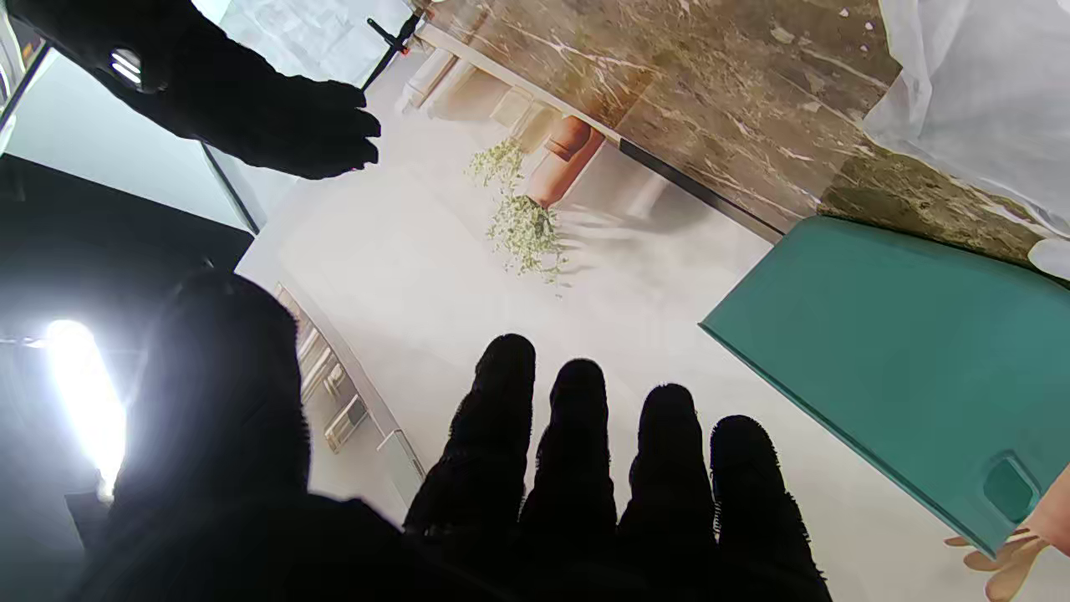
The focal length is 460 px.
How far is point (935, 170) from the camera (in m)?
0.247
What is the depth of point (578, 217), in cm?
76.1
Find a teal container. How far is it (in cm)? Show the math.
Position in the image: (904, 333)
Opposite edges: (846, 443), (991, 259)
Span in pixels = √((991 − 846)² + (443 − 259)²) = 234 px
True span ≈ 14.5 cm
Depth = focal length × true span ÷ span in pixels = 460 × 14.5 ÷ 234 = 28.5 cm
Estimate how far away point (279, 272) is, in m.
1.179
